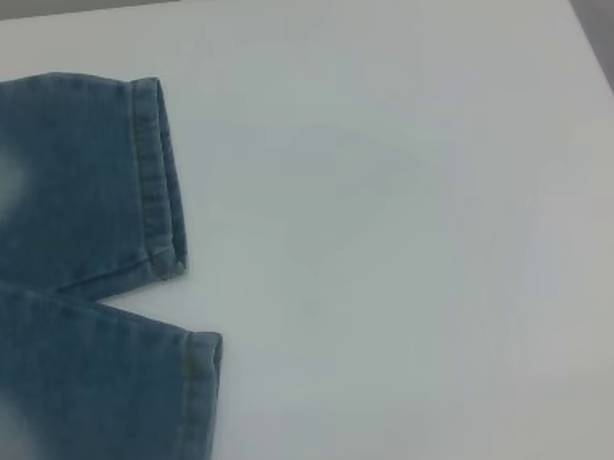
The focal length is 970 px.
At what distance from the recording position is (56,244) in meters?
0.570

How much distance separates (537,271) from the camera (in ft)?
1.816

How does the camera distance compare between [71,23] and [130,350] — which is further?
[71,23]

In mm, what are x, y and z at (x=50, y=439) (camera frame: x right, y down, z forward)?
(-129, 106, 478)

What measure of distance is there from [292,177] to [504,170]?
128 mm

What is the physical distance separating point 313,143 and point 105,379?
0.215m

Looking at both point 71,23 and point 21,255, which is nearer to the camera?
point 21,255

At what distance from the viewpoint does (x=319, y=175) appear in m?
0.608

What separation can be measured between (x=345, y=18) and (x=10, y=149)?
0.258 meters

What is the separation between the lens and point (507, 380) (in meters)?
0.506

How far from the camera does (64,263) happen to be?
55.9cm

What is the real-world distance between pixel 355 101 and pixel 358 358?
20.6 centimetres

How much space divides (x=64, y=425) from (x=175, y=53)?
1.029 ft

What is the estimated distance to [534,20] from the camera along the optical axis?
706 millimetres

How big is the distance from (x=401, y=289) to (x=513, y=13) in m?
0.263

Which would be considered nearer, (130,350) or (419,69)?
(130,350)

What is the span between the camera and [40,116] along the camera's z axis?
646 mm

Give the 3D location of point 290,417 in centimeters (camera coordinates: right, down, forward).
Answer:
(-0.8, 9.5, 49.2)

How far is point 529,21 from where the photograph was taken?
705 millimetres

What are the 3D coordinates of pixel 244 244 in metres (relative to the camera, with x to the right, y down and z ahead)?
(-0.037, 0.008, 0.571)

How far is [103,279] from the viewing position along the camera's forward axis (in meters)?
0.551
